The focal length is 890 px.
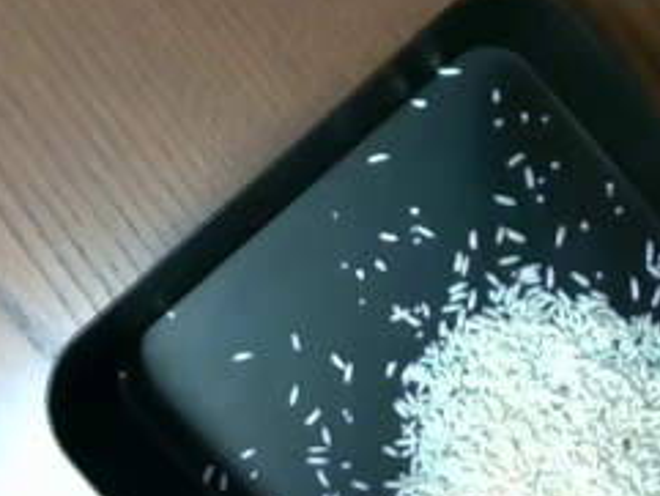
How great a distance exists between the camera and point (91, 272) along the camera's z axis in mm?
290

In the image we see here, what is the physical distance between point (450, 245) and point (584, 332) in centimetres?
5.0

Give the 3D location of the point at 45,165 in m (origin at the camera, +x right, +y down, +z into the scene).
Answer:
(-0.092, -0.027, 0.288)

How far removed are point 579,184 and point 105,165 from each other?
0.150 meters

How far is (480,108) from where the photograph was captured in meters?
0.277

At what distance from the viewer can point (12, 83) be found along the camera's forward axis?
0.942 ft

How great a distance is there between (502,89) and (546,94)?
0.045ft

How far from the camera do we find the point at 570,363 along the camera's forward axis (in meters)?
0.280

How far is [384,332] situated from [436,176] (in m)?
0.052

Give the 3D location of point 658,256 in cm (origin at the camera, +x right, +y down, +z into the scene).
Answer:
(10.3, 0.3, 27.7)

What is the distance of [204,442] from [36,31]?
0.468 ft

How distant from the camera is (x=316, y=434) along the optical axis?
0.286 metres

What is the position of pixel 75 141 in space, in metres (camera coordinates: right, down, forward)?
(-0.082, -0.034, 0.287)

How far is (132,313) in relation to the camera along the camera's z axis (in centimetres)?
27.9

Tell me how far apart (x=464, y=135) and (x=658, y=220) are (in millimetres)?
66

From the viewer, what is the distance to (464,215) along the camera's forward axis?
279 mm

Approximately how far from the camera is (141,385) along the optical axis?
0.288 metres

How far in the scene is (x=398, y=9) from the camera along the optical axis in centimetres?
27.9
